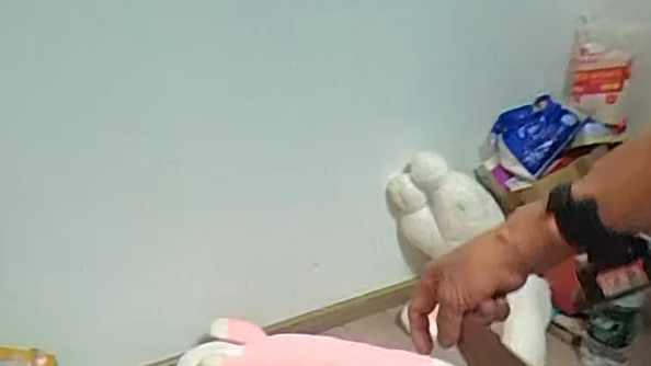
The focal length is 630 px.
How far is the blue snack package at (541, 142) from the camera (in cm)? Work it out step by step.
Opposite edges: (561, 103), (504, 169)
Physical size ≈ 22.7 cm
Size in pixels = √((561 - 504)² + (169 - 103)²) = 87 px
Distance from the camera = focal length × physical size / size in pixels = 630 × 22.7 / 87 = 164.4 cm
